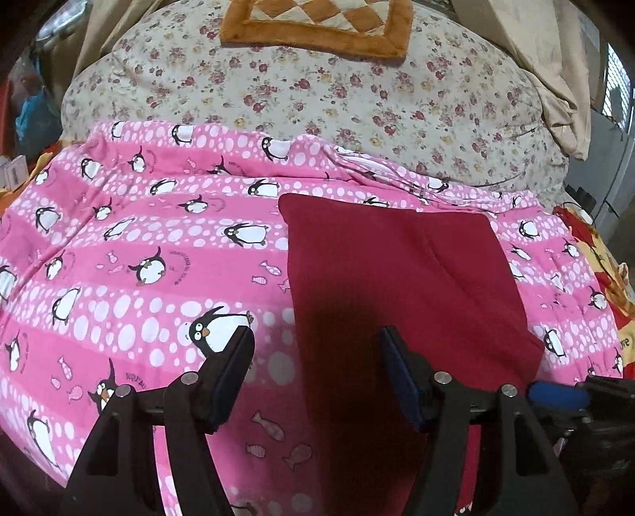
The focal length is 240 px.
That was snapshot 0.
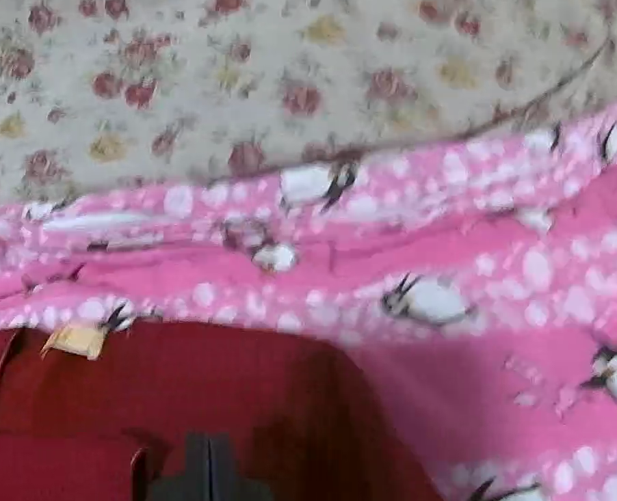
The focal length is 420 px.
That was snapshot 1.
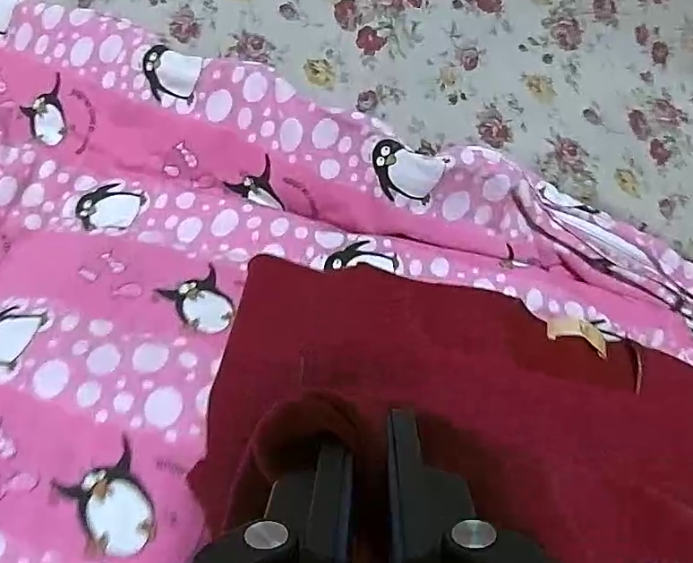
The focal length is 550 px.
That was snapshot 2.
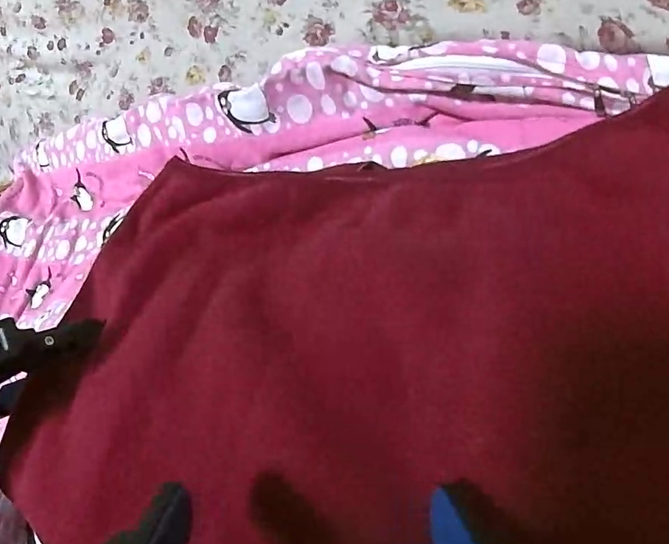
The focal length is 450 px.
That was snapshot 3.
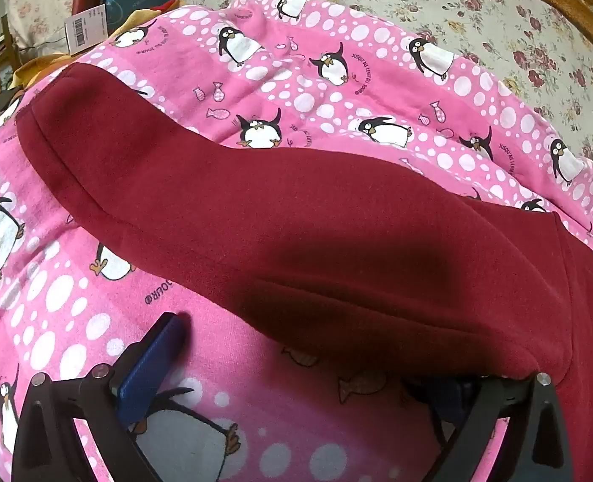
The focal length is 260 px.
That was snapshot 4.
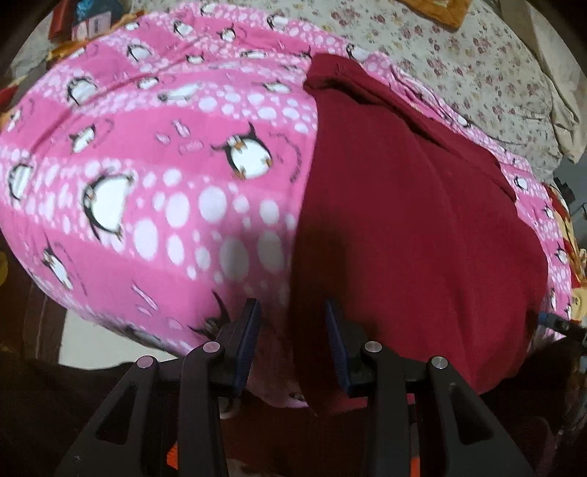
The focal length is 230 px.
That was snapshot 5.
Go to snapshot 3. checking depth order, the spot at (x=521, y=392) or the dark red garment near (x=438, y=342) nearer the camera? The spot at (x=521, y=392).
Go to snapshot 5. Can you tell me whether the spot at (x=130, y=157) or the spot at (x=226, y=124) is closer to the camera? The spot at (x=130, y=157).
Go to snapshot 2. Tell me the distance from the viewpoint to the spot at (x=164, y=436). Approximately 24.6 cm.
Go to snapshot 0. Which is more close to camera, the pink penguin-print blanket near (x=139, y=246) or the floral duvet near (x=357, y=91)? The pink penguin-print blanket.
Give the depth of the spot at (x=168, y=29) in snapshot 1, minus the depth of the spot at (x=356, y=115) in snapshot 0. -12.3 cm.
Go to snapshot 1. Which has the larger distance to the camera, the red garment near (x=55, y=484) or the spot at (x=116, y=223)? The spot at (x=116, y=223).
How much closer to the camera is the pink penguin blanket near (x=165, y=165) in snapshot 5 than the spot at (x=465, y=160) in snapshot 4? 7.3 cm.
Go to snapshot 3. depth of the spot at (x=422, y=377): Approximately 13.2 cm.
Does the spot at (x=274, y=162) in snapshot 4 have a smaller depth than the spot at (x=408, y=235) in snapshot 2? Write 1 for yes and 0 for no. 1
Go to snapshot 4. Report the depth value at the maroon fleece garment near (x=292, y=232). Approximately 11.0 cm.
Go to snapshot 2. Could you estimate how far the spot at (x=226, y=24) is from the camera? Approximately 40.0 cm.
